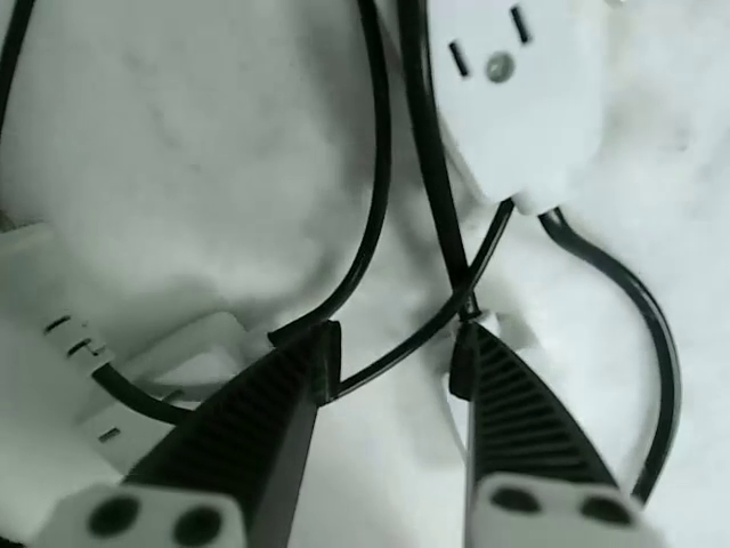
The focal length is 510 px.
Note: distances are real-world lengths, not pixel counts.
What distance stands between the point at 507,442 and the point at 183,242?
9.0 centimetres

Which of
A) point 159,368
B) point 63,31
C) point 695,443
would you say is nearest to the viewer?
point 63,31

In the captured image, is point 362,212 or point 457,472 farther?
point 457,472

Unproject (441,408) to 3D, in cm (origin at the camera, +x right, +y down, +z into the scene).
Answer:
(1.9, 3.9, 15.0)

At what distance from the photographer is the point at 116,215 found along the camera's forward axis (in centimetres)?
12.7

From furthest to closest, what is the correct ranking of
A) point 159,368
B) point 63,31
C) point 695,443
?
point 695,443, point 159,368, point 63,31

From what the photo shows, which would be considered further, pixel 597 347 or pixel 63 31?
pixel 597 347

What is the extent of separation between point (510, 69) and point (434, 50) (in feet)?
0.048

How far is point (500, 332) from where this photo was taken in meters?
0.132

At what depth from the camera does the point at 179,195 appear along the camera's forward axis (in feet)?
0.409

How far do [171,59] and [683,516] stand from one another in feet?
0.650

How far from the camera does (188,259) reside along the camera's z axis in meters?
0.131

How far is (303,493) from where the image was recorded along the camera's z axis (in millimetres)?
163

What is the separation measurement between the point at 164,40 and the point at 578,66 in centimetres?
8.5

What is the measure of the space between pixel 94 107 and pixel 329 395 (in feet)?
0.278

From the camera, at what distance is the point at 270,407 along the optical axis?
101 millimetres

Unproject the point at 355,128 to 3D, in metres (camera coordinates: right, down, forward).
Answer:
(-0.005, -0.034, 0.118)

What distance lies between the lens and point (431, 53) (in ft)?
0.307

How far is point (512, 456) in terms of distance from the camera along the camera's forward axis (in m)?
0.085

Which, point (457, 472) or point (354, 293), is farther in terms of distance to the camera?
point (457, 472)

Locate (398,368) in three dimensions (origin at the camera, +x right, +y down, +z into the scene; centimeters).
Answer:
(0.6, 2.6, 14.4)

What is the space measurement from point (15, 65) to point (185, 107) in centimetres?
3.7

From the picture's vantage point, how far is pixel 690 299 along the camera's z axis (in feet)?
0.443
